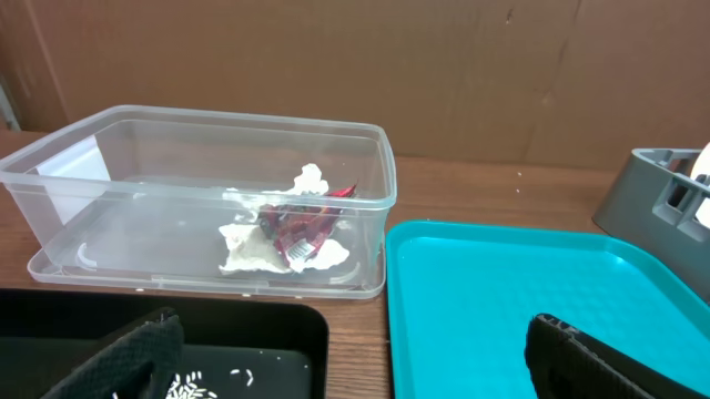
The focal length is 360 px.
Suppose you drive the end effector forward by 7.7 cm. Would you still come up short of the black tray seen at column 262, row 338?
Yep.
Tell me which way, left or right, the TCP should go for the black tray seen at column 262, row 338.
left
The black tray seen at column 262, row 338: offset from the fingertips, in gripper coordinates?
Left 7.0 cm, down 13.9 cm and forward 12.5 cm.
